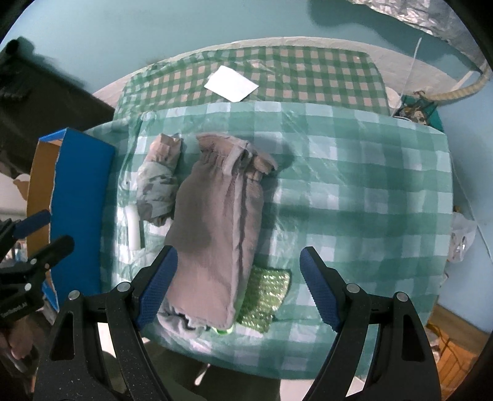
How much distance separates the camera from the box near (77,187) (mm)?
Estimated at 217 mm.
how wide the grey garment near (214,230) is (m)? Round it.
Approximately 0.09 m.
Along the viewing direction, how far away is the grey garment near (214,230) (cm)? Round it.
It's 18 cm away.
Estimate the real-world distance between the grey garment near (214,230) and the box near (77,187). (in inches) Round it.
It's about 9 in.
